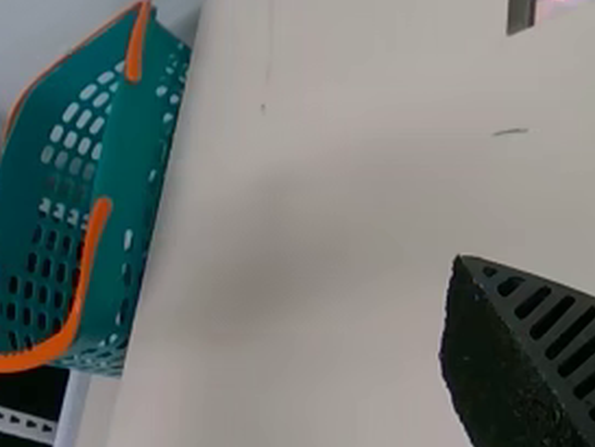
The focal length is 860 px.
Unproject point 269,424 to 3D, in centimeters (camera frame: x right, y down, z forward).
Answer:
(-2.0, 13.9, 58.3)

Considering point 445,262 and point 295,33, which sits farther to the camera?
point 295,33

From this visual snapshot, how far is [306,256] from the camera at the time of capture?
621mm

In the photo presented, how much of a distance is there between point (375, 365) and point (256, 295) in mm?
143

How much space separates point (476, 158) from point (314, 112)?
6.84 inches

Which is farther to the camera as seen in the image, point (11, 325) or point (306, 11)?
point (11, 325)

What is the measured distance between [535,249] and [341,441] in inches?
6.49

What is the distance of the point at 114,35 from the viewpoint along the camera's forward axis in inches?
37.32

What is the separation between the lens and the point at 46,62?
4.105 feet

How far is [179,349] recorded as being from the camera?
69.2 cm

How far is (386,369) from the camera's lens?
526mm

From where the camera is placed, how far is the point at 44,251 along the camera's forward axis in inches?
38.44

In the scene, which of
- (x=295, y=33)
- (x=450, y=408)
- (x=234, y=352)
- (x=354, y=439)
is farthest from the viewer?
(x=295, y=33)

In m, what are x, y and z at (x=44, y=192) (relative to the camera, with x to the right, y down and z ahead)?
(-0.300, -0.036, 1.000)

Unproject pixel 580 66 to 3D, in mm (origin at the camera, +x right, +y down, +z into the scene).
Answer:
(159, -88, 510)

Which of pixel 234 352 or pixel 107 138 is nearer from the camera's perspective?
pixel 234 352

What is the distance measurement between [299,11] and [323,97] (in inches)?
4.25

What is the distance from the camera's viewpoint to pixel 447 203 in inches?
21.38

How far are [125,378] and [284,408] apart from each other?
0.212 meters

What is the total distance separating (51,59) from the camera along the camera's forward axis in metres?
1.242

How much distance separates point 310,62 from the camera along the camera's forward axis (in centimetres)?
70.8

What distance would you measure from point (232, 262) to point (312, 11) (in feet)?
0.726

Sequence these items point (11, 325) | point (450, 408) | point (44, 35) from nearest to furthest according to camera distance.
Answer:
point (450, 408) → point (11, 325) → point (44, 35)
